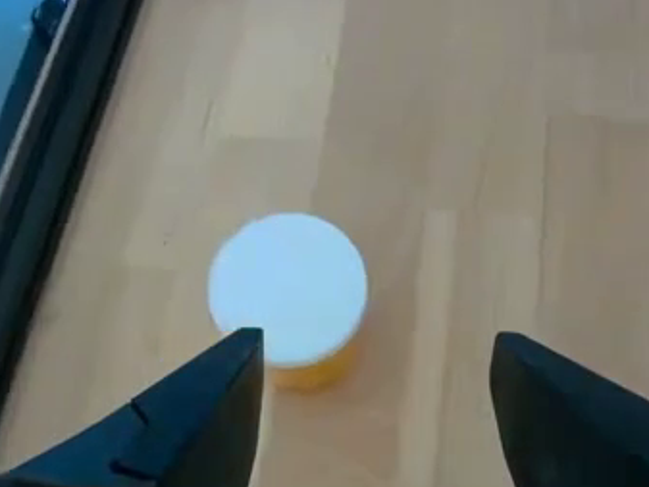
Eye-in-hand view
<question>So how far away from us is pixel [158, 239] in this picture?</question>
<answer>From the lens, pixel [158, 239] is about 255 mm away.</answer>
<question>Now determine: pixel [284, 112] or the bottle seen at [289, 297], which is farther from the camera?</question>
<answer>Checking pixel [284, 112] against the bottle seen at [289, 297], the farther from the camera turns out to be pixel [284, 112].</answer>
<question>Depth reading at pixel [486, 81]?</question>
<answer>Seen from the camera, pixel [486, 81] lies at a depth of 277 mm.</answer>
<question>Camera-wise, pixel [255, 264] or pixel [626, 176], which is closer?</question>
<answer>In the depth comparison of pixel [255, 264] and pixel [626, 176], the closer one is pixel [255, 264].</answer>
